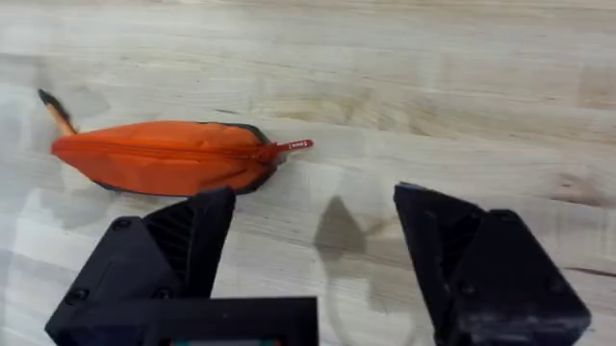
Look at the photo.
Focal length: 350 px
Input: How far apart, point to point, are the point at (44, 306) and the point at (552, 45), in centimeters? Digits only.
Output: 65.4
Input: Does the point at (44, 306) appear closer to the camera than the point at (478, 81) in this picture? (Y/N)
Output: N
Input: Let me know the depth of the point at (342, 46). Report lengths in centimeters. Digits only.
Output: 39.9
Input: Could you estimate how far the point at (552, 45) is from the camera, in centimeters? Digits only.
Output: 34.5
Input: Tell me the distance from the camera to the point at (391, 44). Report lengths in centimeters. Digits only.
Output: 38.6
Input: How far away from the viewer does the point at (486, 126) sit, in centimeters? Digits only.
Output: 34.9
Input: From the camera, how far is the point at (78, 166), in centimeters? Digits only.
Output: 38.9
